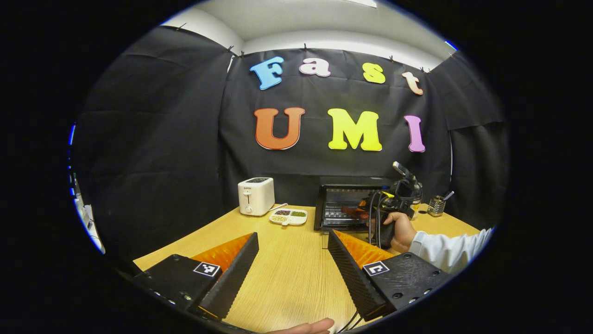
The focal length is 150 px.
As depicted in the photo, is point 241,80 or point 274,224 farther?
point 241,80

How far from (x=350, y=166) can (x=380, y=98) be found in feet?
1.975

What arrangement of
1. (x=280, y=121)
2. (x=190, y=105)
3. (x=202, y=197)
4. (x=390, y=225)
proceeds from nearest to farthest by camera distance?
(x=390, y=225) < (x=190, y=105) < (x=202, y=197) < (x=280, y=121)

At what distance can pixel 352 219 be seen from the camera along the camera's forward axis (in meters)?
0.480

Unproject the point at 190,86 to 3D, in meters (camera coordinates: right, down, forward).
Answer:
(-0.561, -0.515, 0.525)

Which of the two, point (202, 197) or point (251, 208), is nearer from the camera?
point (251, 208)

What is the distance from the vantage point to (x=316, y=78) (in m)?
0.801

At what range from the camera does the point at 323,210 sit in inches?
18.23

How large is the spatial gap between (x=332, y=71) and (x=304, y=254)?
1156 mm

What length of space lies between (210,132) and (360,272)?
2.947 ft

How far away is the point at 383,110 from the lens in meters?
0.781

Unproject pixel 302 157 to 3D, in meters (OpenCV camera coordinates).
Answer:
(0.047, -0.084, 0.817)

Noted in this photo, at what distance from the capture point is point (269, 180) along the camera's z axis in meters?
0.683

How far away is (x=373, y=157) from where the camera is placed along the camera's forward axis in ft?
2.535

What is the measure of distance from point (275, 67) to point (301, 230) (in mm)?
1130

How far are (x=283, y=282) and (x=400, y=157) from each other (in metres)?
0.927

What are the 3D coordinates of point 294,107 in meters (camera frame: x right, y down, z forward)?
(0.004, -0.434, 0.828)

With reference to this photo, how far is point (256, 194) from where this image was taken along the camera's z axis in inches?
22.51

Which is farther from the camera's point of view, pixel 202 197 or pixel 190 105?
pixel 202 197

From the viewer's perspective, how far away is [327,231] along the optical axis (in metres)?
0.470

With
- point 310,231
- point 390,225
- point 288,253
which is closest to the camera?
point 390,225

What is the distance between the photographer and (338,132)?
2.647ft

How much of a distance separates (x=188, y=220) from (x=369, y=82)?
1.510 meters
